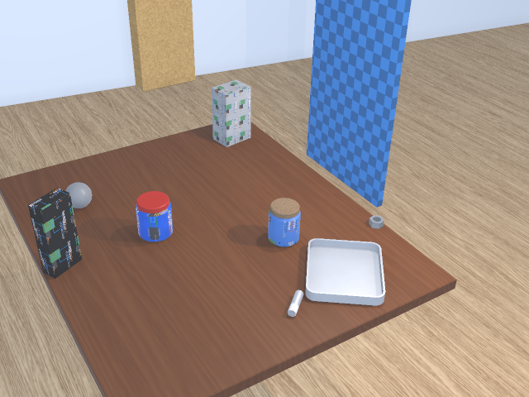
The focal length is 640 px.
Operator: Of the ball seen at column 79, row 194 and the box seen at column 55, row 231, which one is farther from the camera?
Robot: the ball
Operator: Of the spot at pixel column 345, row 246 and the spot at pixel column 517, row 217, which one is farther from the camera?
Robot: the spot at pixel column 517, row 217
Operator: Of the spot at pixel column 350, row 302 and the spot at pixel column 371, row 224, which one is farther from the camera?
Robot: the spot at pixel column 371, row 224
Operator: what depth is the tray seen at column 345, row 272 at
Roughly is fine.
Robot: about 1.4 m
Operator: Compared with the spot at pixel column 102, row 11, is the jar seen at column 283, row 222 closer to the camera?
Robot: yes
